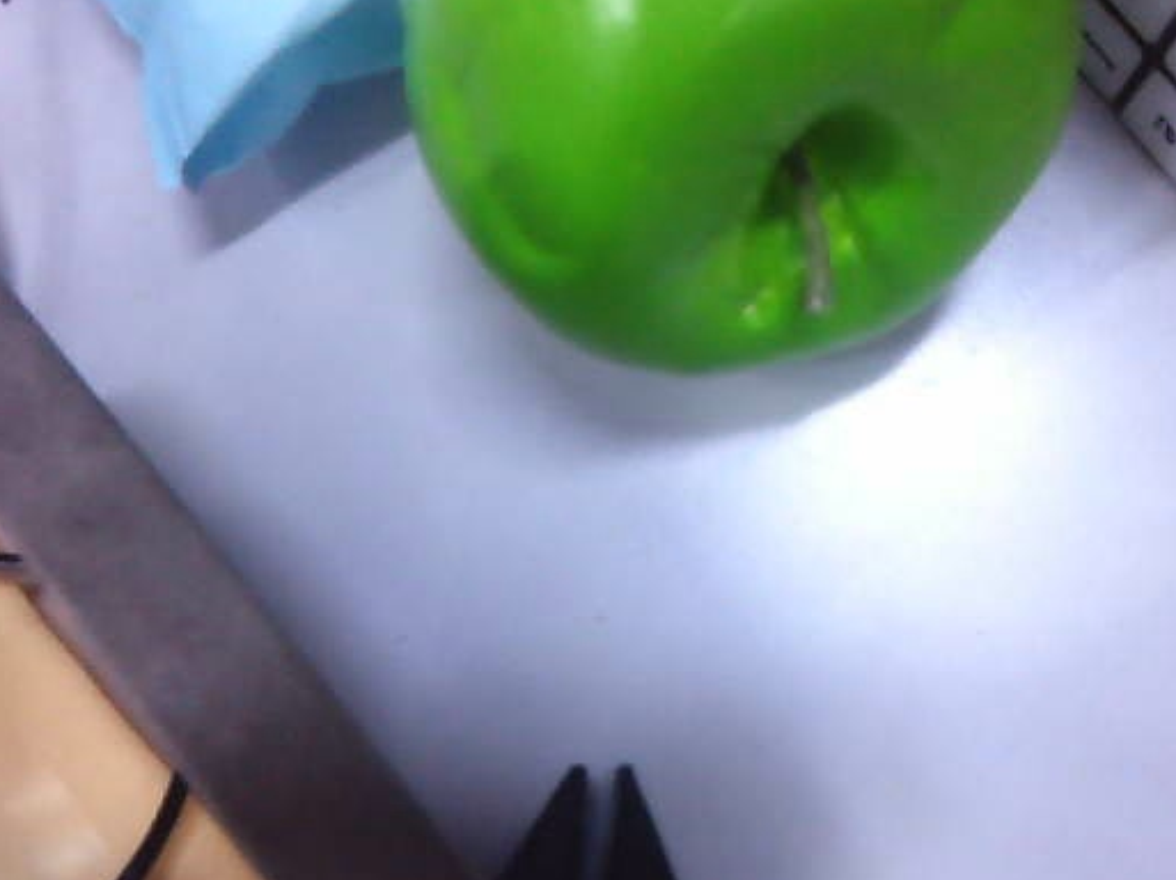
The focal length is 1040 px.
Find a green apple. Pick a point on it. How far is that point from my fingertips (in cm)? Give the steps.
Where the fingertips would meet: at (598, 780), depth ~ 9.6 cm
Green apple: at (741, 79), depth ~ 9.7 cm
Ahead = object depth - fingertip depth = 9.7 - 9.6 = 0.1 cm
Right of the fingertips ~ 1.3 cm
Down from the fingertips ~ -6.5 cm
Total distance = sqrt(ahead**2 + right**2 + down**2) = sqrt(0.1**2 + 1.3**2 + (-6.5)**2) = 6.6 cm
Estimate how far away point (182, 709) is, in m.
0.116
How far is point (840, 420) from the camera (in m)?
0.159
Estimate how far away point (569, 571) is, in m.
0.158
